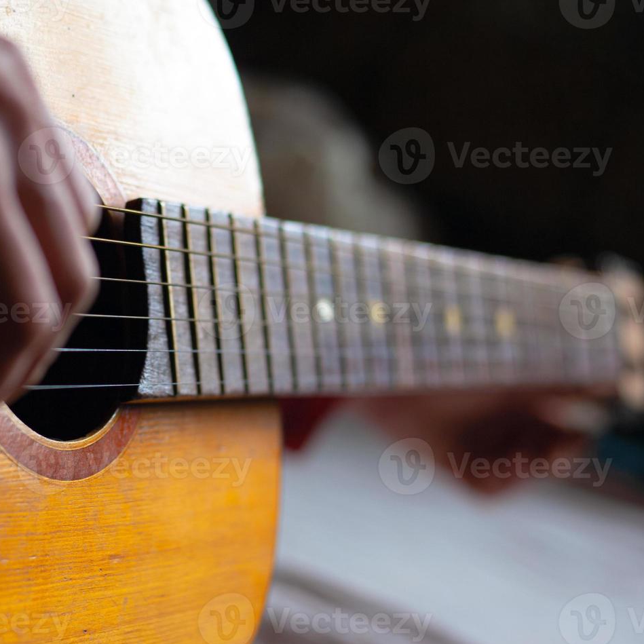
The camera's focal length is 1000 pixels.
Can you tell how far the guitar soundhole located at (92, 355) is from the camera in m?
Answer:
That's 0.309 meters.
